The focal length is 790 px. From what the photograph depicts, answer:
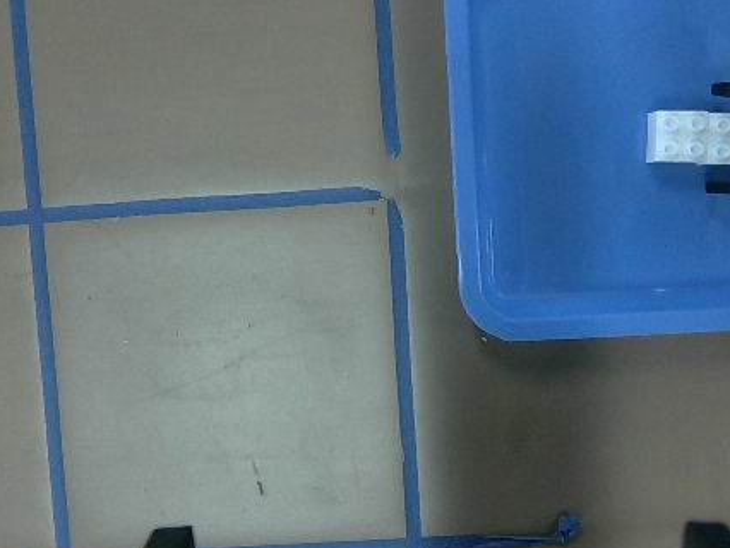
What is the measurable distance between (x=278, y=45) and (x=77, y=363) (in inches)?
9.98

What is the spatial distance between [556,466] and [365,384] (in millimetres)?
139

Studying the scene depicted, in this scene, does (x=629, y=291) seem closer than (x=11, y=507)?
Yes

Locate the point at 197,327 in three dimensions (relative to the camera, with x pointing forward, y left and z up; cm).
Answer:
(53.9, 11.2, -3.6)

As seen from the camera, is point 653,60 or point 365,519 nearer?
point 653,60

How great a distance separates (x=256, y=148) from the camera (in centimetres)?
52.6

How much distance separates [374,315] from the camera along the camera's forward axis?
20.98 inches

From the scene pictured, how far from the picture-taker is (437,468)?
541mm

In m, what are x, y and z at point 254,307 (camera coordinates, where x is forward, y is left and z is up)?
(0.536, 0.074, -0.022)

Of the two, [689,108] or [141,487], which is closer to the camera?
[689,108]

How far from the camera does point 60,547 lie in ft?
1.831

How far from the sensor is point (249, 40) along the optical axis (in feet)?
1.704

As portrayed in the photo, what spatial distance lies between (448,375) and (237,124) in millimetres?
219

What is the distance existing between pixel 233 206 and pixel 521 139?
19.5cm

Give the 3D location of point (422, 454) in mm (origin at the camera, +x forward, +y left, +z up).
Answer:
(540, -39, -122)

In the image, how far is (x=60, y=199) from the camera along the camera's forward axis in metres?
0.535

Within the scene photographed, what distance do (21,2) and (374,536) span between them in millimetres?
429

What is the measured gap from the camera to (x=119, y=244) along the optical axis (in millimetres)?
536

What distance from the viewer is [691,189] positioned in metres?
0.513

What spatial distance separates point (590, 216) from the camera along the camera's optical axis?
0.518 meters

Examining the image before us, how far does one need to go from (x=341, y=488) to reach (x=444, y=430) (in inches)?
3.17
